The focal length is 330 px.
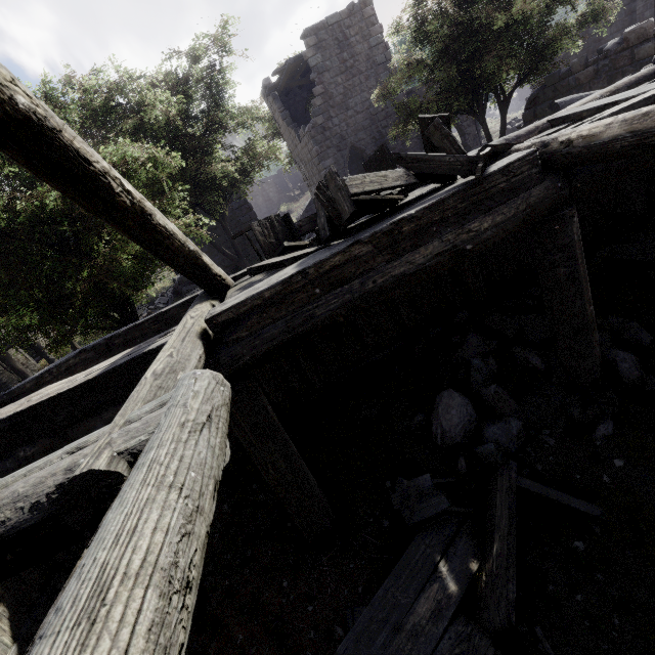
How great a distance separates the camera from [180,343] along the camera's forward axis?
324 cm

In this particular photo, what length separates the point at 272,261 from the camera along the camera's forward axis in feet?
13.8

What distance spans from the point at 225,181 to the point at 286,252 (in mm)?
7879

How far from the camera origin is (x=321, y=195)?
384cm

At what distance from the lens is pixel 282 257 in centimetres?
433

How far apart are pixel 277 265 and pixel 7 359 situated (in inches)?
775

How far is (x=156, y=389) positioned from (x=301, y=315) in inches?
70.5

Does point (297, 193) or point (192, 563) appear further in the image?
point (297, 193)

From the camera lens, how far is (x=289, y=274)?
3.68 m

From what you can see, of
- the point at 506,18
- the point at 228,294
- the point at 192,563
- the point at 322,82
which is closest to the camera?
the point at 192,563

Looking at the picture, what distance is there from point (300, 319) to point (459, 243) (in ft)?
6.82

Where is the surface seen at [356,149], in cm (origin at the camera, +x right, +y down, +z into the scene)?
(169, -1028, 1897)

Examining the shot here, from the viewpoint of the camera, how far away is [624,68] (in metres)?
9.82

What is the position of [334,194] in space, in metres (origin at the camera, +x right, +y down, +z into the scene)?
(0.08, -1.50, 3.70)

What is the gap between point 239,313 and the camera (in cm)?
367

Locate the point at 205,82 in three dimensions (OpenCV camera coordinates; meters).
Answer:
(-3.84, -7.70, 10.29)

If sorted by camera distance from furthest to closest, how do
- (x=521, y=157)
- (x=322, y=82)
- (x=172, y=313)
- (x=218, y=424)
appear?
(x=322, y=82)
(x=172, y=313)
(x=521, y=157)
(x=218, y=424)

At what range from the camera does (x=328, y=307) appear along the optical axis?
3.79 m

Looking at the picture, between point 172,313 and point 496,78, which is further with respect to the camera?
point 496,78

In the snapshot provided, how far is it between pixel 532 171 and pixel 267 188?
52064mm

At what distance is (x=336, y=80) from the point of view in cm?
1761

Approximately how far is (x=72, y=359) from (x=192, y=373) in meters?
5.11

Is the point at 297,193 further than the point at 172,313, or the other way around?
the point at 297,193
